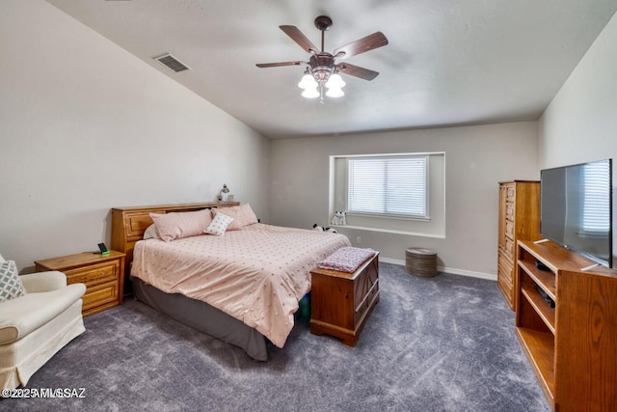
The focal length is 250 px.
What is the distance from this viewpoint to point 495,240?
3.60 metres

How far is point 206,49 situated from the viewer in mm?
2660

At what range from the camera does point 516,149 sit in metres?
3.43

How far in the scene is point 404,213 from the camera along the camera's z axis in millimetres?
4449

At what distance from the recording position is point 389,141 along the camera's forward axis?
4305mm

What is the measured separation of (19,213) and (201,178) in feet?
6.76

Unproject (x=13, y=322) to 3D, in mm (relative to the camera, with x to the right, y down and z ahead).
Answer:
(-1808, 716, 1511)

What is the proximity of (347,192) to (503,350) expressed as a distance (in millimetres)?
3403

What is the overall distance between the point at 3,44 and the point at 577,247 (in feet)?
15.6

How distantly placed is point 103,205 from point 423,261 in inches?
169

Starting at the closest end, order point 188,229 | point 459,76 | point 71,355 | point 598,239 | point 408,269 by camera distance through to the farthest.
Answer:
point 598,239 → point 71,355 → point 459,76 → point 188,229 → point 408,269

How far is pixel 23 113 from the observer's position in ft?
7.55

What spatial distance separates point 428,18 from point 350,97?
139 centimetres

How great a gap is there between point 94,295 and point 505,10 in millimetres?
4274

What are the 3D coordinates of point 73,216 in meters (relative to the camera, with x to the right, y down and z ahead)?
(-2.53, 0.11, 2.66)

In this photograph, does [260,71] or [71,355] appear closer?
[71,355]

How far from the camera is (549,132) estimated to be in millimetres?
2893

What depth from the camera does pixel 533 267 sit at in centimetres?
200

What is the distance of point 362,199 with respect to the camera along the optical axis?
191 inches

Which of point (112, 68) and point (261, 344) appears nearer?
point (261, 344)

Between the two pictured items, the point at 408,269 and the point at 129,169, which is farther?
the point at 408,269

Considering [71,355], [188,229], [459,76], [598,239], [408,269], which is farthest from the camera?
[408,269]

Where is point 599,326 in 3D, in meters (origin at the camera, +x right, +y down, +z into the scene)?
(1.56, 0.64, 1.32)
